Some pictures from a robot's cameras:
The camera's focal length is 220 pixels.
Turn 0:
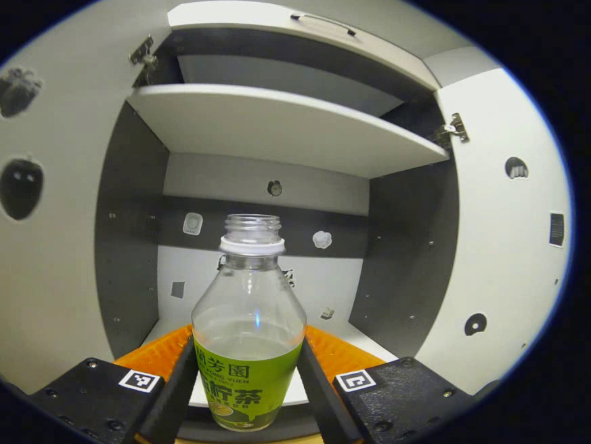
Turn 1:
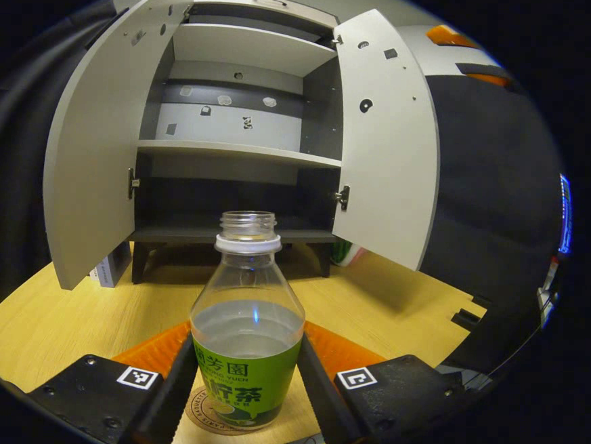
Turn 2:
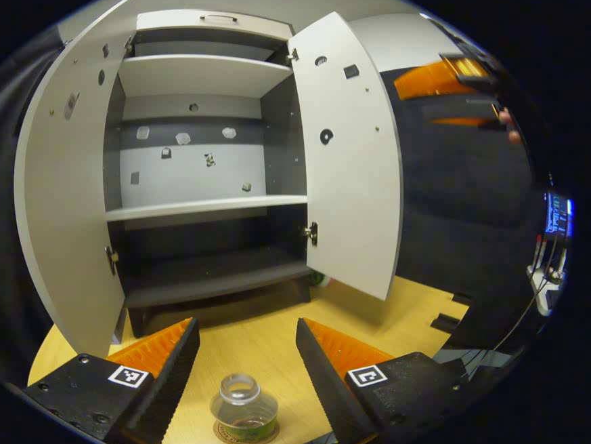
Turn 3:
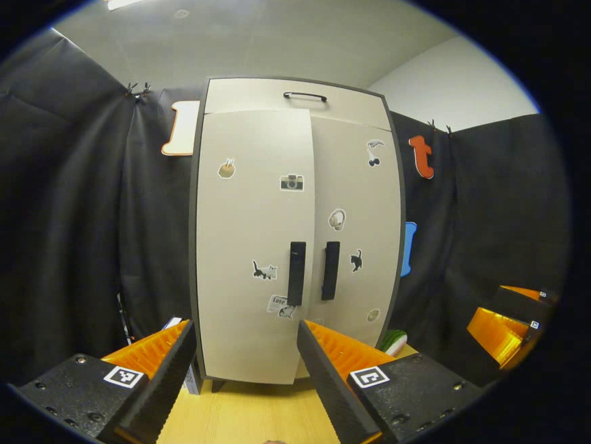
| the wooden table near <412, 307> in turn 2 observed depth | 0.514 m |
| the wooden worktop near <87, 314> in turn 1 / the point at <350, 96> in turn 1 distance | 0.773 m |
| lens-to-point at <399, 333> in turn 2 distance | 0.414 m |
